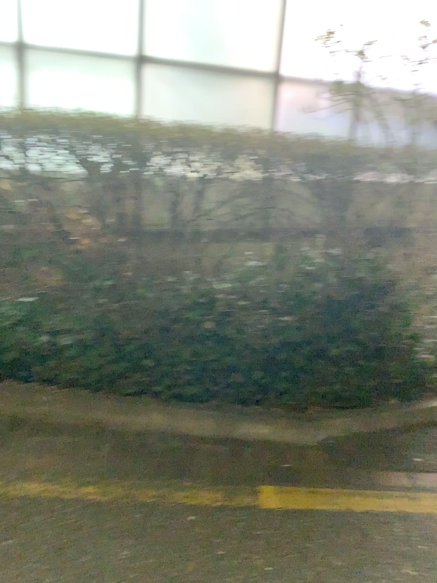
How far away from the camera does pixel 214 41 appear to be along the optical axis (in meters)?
3.35

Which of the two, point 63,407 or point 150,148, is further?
point 63,407

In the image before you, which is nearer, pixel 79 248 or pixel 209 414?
pixel 79 248

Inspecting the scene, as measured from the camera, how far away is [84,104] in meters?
3.19

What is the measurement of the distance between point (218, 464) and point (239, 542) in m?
0.46

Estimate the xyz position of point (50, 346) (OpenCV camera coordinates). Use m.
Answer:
(-0.92, 0.34, 2.66)

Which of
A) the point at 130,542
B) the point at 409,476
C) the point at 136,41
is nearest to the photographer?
the point at 130,542

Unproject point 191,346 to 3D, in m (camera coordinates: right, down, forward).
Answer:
(-0.14, 0.32, 2.54)

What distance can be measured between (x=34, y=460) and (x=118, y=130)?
5.09 ft

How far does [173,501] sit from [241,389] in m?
0.73

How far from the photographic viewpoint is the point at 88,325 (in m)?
2.58

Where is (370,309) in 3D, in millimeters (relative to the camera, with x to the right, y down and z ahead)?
(780, 125, 2463)

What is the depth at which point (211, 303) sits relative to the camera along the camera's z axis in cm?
252

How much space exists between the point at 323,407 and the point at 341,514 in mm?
643

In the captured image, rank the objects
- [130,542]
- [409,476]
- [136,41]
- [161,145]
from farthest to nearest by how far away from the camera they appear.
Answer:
[136,41] → [409,476] → [161,145] → [130,542]

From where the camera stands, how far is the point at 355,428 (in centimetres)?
262

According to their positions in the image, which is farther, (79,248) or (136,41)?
(136,41)

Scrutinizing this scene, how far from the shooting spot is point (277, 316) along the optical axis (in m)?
2.49

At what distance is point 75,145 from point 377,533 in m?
2.11

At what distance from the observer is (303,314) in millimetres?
2459

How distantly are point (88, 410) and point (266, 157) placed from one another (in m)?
1.59

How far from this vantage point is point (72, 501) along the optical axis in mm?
2006

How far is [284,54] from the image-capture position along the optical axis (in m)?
3.52
